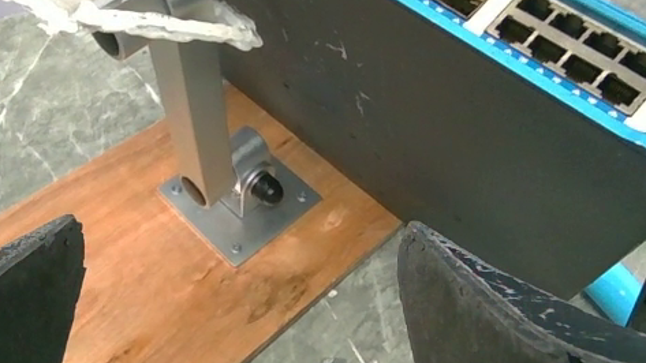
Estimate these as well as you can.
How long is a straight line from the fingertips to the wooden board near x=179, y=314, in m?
0.303 meters.
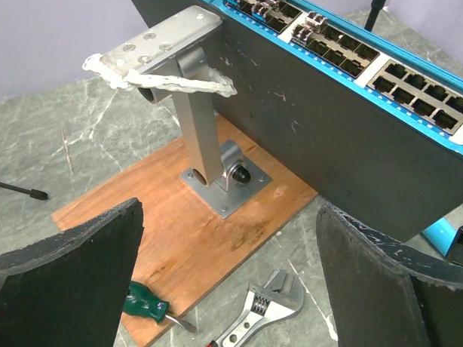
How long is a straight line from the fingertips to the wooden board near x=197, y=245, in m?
0.292 meters.
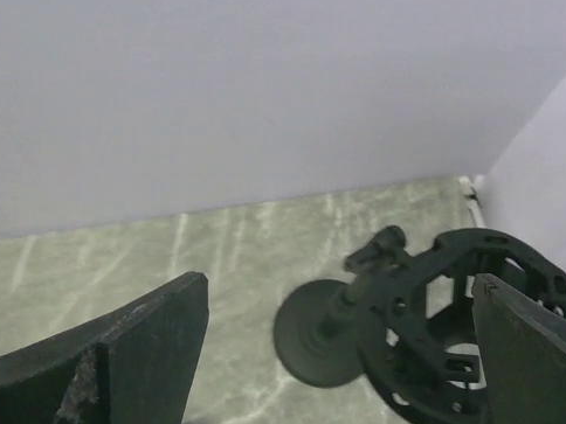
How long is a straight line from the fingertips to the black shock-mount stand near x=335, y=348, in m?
0.375 meters.
